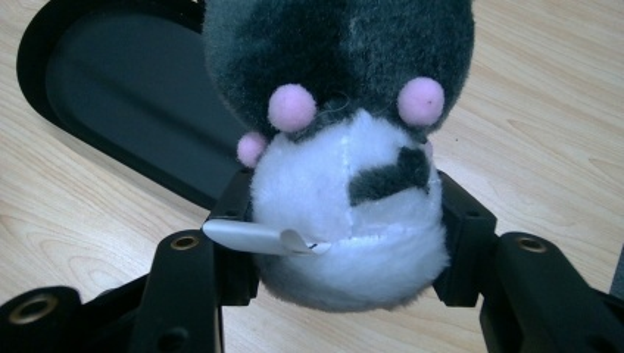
Tell me the distance between the camera and the spot at pixel <247, 311>.
=> around 254 mm
Which lies at a shorter distance from the camera: the spot at pixel <152, 16> or the spot at pixel <451, 274>?
=> the spot at pixel <451, 274>
Does the spot at pixel <504, 46> appear closer to the camera than the spot at pixel <554, 241> in this picture?
=> nope
